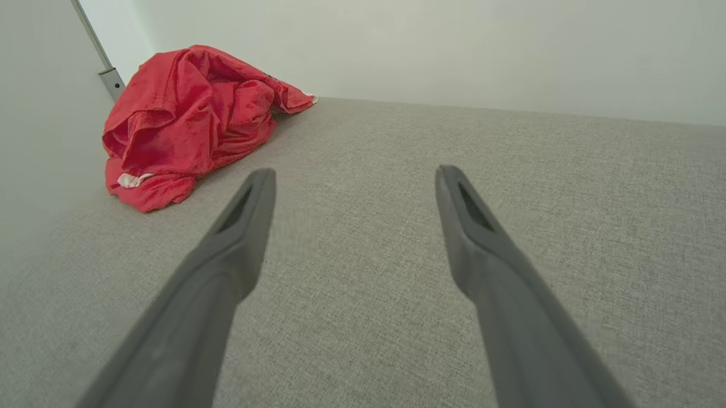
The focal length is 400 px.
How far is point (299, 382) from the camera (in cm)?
20.1
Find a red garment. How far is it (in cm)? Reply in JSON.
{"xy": [191, 120], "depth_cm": 37.3}
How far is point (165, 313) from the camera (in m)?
0.066
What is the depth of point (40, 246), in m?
0.400
